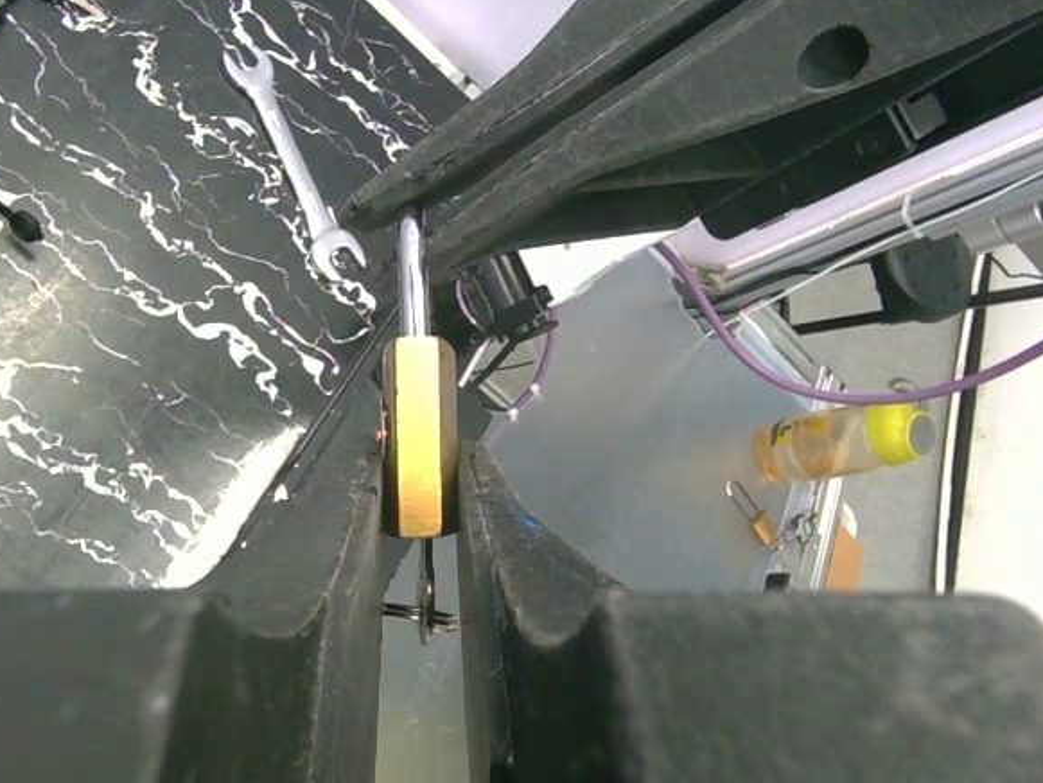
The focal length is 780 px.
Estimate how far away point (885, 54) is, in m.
0.11
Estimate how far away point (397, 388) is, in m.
0.12
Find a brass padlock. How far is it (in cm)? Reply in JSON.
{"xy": [417, 356], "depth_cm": 12.2}
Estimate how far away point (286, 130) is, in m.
0.67
